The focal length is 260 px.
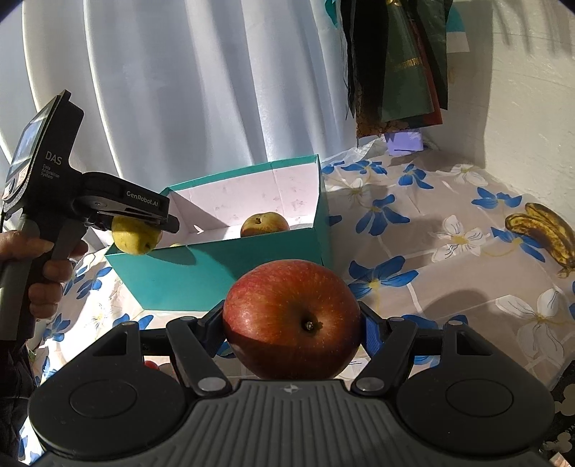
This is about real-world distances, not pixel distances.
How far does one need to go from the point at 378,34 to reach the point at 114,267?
513mm

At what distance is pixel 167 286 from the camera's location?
313 mm

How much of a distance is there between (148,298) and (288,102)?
19.03 inches

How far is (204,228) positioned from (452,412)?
51.4cm

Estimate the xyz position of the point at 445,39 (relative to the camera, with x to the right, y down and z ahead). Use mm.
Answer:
(233, -306, 265)

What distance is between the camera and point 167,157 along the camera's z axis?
533 mm

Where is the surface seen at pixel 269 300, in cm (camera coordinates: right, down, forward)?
(-0.8, 2.2, 10.1)

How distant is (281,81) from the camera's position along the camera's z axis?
1.676 feet

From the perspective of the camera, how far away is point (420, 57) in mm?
289

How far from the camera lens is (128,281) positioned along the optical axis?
1.053 ft

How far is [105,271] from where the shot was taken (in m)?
0.491

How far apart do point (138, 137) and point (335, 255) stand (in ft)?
1.535

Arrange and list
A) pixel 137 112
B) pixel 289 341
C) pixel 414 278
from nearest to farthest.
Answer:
pixel 289 341
pixel 414 278
pixel 137 112

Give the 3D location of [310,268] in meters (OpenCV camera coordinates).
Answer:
(0.008, 0.011, 0.113)

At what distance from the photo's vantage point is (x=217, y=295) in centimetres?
31.2

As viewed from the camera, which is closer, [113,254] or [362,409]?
[362,409]

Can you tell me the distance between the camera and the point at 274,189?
1.477 ft

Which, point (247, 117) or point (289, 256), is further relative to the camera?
point (247, 117)

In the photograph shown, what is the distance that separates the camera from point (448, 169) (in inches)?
19.59

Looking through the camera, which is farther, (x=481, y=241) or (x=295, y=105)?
(x=295, y=105)

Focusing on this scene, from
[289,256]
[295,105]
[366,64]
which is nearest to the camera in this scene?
[289,256]

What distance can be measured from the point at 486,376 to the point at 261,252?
229 millimetres

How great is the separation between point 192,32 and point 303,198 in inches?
16.93
